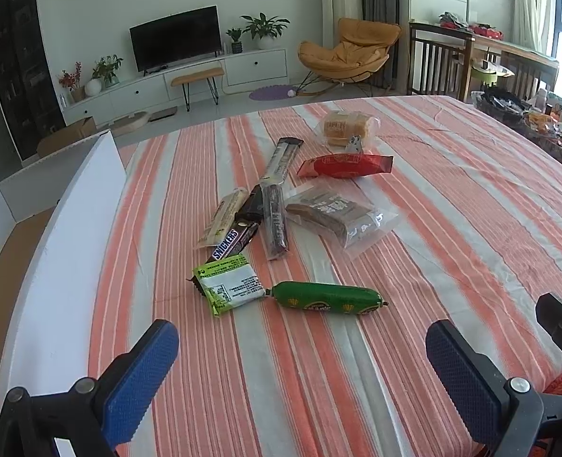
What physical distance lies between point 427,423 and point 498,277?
0.178 meters

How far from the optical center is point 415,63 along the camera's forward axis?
204.3 centimetres

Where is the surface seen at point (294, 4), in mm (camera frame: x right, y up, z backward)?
(87, 2243, -2297)

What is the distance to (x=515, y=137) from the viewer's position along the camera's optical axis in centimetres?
50.8

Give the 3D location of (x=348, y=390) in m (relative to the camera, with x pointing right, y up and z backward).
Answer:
(0.050, -0.123, -0.194)

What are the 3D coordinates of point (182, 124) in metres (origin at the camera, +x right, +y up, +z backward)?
(-0.819, 0.851, -2.210)

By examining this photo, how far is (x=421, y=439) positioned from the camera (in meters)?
0.153

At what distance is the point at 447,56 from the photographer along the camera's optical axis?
165.1cm

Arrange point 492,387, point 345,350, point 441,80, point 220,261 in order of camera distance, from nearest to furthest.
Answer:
point 492,387
point 345,350
point 220,261
point 441,80

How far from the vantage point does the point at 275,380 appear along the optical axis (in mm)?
208

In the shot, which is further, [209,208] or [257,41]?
[257,41]

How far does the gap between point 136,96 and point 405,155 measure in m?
2.794

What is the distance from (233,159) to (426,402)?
44.0 cm

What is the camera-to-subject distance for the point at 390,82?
7.710 feet

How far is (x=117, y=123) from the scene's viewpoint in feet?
7.852

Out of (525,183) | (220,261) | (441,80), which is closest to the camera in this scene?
(220,261)

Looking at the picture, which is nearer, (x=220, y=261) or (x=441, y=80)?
(x=220, y=261)

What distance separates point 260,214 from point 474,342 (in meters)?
0.261

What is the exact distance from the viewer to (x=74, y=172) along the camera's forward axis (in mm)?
446

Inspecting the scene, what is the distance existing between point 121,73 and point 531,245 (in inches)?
128.77

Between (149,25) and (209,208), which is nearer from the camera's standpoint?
(209,208)

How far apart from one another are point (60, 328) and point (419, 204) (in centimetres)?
42.8

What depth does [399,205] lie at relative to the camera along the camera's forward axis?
352 mm
